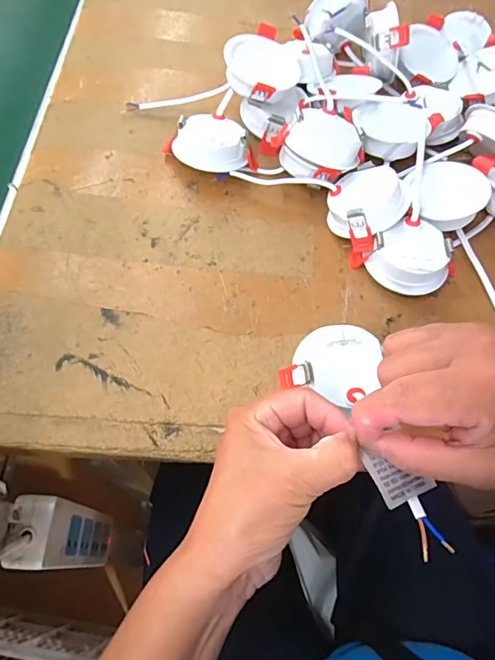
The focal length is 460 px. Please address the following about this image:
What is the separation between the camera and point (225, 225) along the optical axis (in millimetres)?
413

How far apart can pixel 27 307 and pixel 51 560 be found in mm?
207

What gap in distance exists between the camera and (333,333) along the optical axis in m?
0.335

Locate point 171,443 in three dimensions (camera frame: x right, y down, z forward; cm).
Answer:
(-5.4, 8.0, 32.3)

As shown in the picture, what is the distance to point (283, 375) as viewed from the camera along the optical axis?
34.9cm

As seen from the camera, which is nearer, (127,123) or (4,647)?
(127,123)

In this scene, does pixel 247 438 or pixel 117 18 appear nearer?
pixel 247 438

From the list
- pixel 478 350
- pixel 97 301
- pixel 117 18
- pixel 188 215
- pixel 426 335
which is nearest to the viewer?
pixel 478 350

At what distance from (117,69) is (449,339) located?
454 millimetres

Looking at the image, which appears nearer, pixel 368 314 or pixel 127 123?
pixel 368 314

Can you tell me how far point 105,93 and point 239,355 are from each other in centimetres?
31.4

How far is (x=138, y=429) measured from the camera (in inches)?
12.85

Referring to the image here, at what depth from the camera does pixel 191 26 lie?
534mm

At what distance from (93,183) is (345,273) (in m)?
0.243

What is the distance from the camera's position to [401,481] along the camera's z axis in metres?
0.238

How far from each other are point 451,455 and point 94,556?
1.424ft

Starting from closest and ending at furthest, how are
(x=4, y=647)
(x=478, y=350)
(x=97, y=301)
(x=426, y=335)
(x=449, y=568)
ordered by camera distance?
(x=478, y=350) < (x=426, y=335) < (x=97, y=301) < (x=449, y=568) < (x=4, y=647)

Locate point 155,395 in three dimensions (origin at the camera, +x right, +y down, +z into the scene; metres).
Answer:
(-0.068, 0.048, 0.339)

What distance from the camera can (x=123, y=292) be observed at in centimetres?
37.6

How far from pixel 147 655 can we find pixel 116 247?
0.969 ft

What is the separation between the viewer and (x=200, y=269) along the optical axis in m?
0.391

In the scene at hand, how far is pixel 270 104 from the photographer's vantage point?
0.436 m

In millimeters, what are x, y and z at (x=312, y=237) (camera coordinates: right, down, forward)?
(59, -84, 413)
